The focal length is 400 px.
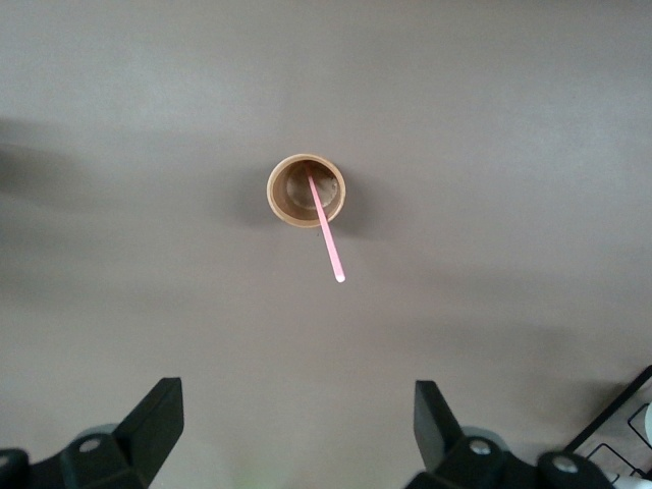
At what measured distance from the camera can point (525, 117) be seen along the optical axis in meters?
0.515

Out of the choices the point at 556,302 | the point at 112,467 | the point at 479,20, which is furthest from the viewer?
the point at 556,302

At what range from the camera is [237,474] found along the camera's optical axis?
2.083 feet

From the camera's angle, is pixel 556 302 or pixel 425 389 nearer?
pixel 425 389

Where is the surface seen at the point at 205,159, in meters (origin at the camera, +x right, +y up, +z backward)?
(-0.169, 0.119, -0.538)

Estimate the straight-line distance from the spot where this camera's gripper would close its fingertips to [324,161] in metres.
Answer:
0.292

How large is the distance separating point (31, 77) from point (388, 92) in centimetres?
47.8

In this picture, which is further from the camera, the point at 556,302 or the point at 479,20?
the point at 556,302

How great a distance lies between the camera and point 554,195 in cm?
53.3

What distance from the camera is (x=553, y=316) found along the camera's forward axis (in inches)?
22.29

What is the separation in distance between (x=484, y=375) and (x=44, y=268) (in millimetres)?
672

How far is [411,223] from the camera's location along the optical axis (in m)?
0.547

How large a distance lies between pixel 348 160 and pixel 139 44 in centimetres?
31.4

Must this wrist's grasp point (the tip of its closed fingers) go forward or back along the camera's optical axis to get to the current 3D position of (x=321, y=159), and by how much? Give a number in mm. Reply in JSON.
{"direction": "forward", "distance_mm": 250}

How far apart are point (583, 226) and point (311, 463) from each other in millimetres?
540

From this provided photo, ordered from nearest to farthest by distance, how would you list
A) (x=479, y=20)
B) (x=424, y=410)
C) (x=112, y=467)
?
(x=112, y=467)
(x=424, y=410)
(x=479, y=20)

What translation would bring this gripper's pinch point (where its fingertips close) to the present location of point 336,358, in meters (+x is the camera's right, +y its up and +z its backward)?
(0.023, -0.108, -0.426)

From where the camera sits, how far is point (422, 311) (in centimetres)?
57.1

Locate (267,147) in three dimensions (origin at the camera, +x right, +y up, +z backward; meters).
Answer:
(-0.083, 0.134, -0.533)

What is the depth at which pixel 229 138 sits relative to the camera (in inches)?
20.94

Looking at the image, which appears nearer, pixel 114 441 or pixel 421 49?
pixel 114 441

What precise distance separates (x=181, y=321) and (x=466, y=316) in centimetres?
41.8

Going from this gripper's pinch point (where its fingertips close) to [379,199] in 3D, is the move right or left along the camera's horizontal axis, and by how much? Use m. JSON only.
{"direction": "right", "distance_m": 0.081}

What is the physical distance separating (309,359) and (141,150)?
1.252 feet

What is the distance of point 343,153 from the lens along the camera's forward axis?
1.743 ft

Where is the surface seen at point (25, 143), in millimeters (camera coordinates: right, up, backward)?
(-419, 143, -541)

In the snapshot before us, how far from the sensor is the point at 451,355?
1.912 feet
